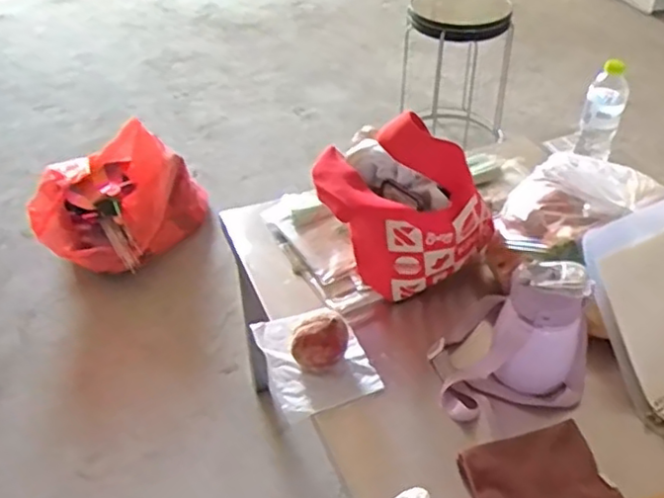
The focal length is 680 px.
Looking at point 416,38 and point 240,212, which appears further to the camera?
point 416,38

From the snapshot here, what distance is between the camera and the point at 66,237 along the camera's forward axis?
208.2cm

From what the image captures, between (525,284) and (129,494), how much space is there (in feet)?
3.090

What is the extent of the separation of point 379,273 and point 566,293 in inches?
11.97

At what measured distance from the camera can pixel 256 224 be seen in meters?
1.241

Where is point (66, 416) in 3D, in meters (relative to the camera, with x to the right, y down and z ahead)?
(-0.615, 0.389, 1.572)

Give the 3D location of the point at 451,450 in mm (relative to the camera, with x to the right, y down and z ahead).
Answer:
(147, 248, 831)

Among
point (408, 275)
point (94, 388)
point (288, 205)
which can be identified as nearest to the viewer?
point (408, 275)

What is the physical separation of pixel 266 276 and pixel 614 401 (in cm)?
57.9

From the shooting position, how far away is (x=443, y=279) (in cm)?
103.6

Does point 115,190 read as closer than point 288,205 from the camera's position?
No

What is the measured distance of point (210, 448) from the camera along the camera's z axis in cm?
146.8

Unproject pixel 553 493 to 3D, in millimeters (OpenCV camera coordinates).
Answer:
(255, 282, 777)

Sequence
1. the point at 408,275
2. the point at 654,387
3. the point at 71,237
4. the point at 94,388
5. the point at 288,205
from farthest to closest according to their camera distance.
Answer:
1. the point at 71,237
2. the point at 94,388
3. the point at 288,205
4. the point at 408,275
5. the point at 654,387

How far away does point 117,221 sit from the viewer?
6.493ft

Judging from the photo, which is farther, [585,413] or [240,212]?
[240,212]

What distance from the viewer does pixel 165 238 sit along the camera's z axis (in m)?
1.980

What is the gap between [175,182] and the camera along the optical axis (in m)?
2.027

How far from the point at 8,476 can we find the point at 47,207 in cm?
93.8

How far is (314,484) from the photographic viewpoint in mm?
1339

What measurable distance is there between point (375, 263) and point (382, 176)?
5.19 inches

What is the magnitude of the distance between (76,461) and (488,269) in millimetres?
972

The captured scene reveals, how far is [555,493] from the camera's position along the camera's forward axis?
776mm
